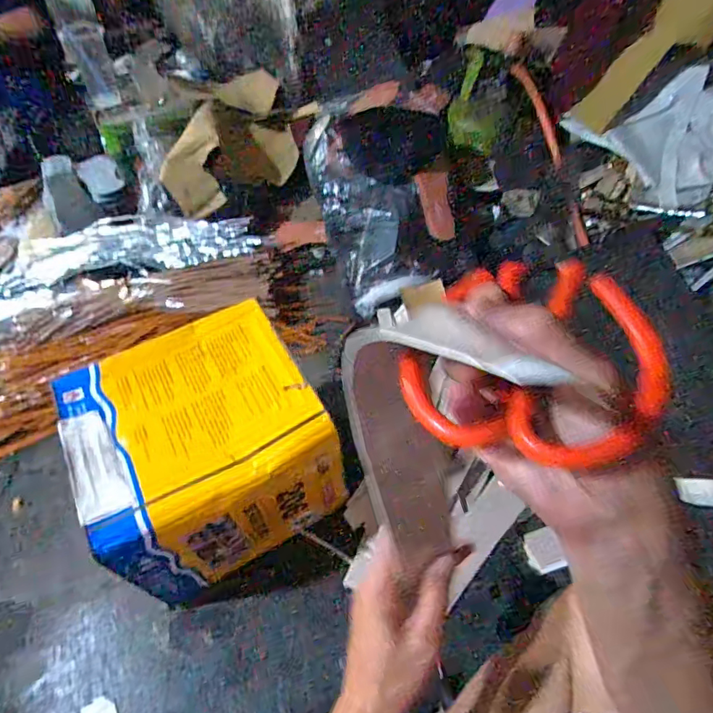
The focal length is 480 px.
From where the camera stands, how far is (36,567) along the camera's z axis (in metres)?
0.659

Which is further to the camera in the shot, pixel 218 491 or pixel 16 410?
pixel 16 410

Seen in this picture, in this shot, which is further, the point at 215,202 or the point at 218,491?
the point at 215,202

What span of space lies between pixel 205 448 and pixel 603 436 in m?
0.414

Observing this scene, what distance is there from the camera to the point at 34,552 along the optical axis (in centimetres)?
67.3

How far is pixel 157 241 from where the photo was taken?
3.389 ft

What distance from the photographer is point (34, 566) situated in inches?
25.99

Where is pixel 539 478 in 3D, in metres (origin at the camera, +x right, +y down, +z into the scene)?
(0.084, 0.056, 0.221)

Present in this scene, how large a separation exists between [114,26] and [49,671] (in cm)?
121.2

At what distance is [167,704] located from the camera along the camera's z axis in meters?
0.553

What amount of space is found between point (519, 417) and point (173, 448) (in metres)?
0.411

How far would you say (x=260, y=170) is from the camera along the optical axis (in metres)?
1.126

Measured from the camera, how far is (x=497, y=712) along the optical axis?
17.36 inches

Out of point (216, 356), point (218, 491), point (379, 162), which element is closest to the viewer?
point (218, 491)

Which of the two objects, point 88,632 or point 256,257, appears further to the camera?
point 256,257

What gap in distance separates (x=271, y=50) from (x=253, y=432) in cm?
111.3

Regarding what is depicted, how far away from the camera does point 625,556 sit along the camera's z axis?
21.6cm

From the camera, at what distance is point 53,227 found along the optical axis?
3.891 ft

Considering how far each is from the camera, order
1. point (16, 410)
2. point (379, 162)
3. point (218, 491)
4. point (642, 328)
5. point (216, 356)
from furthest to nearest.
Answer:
1. point (379, 162)
2. point (16, 410)
3. point (216, 356)
4. point (218, 491)
5. point (642, 328)

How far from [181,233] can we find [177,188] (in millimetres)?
90

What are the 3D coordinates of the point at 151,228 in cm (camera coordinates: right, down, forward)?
(-44.7, -27.8, 104.6)

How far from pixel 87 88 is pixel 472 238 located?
3.100ft

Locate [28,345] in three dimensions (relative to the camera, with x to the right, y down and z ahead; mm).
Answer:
(-620, -20, 906)
